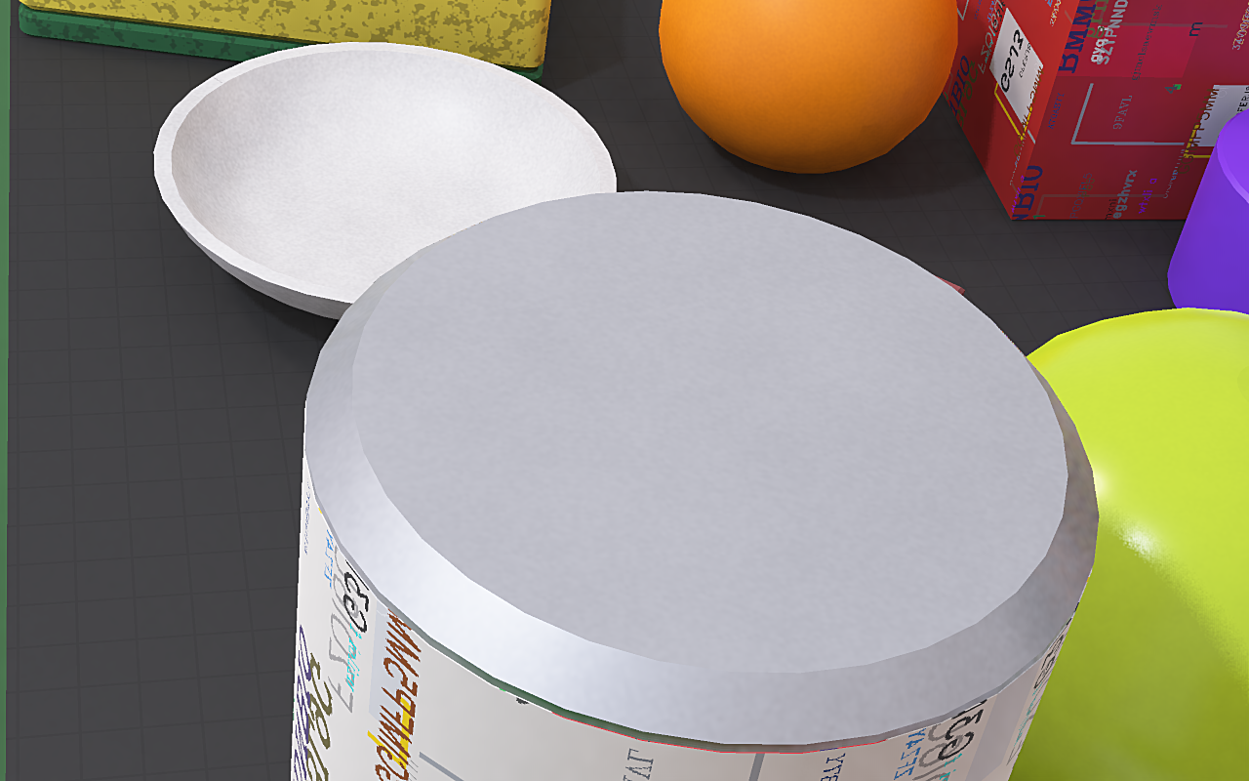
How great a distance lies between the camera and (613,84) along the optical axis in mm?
433

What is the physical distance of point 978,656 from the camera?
0.168 m

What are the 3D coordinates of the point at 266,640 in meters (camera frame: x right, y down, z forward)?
(-0.053, 0.037, 0.301)

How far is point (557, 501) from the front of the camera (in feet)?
0.566

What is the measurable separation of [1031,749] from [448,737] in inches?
4.36

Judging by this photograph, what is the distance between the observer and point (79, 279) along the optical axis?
1.180 ft

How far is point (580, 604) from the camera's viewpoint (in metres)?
0.164

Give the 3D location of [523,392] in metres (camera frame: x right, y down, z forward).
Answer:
(-0.009, 0.000, 0.183)

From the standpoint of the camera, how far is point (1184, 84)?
0.397 meters

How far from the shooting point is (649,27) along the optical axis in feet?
1.486

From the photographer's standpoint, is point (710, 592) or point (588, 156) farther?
point (588, 156)

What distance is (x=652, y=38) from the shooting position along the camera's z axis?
449 millimetres

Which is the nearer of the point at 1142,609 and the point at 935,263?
the point at 1142,609

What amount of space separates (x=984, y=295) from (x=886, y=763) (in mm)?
236

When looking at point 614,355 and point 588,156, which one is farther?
point 588,156

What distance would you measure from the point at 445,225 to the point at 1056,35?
0.404 feet

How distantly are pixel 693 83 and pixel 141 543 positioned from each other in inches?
5.75
